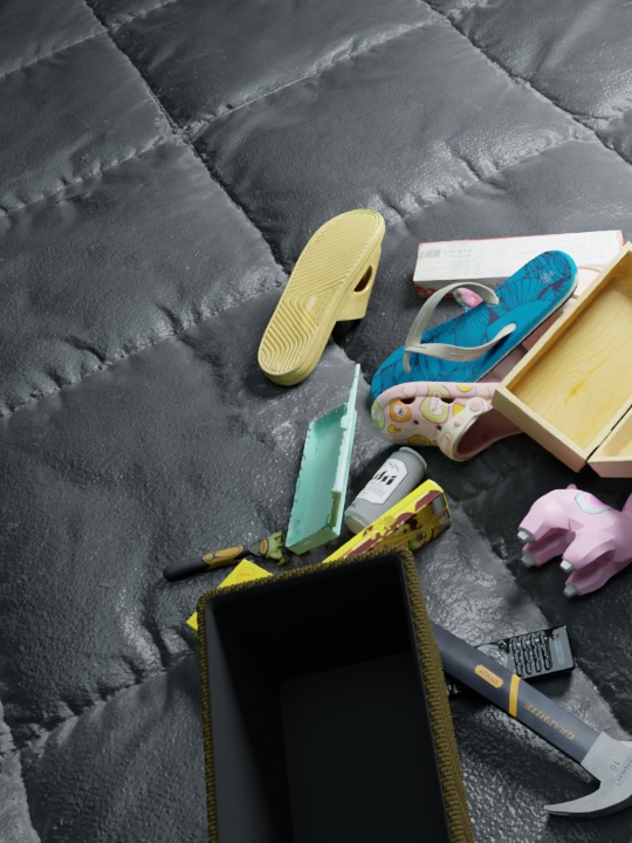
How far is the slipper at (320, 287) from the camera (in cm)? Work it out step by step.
Edge pixels: (366, 209), (285, 386)
Actual size across the line of sight ~ 25.4 cm
Apparent size = sqrt((366 - 285)**2 + (386 - 209)**2) = 195 px
Focal length ~ 1070 px
Depth = focal length * actual size / apparent size = 1070 * 25.4 / 195 = 139.4 cm
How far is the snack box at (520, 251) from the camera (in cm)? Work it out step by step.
Edge pixels: (414, 271), (624, 240)
Actual size across the line of sight ~ 27.7 cm
Apparent size = sqrt((624 - 414)**2 + (271 - 240)**2) = 212 px
Depth = focal length * actual size / apparent size = 1070 * 27.7 / 212 = 139.8 cm
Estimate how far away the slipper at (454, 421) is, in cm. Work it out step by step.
Edge pixels: (375, 424), (515, 425)
Actual size across the line of sight ~ 15.7 cm
Apparent size = sqrt((515 - 375)**2 + (425 - 424)**2) = 140 px
Depth = focal length * actual size / apparent size = 1070 * 15.7 / 140 = 120.0 cm
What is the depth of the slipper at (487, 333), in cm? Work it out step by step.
Edge pixels: (372, 398), (573, 260)
Actual size across the line of sight ~ 28.4 cm
Apparent size = sqrt((573 - 372)**2 + (398 - 260)**2) = 244 px
Depth = focal length * actual size / apparent size = 1070 * 28.4 / 244 = 124.5 cm
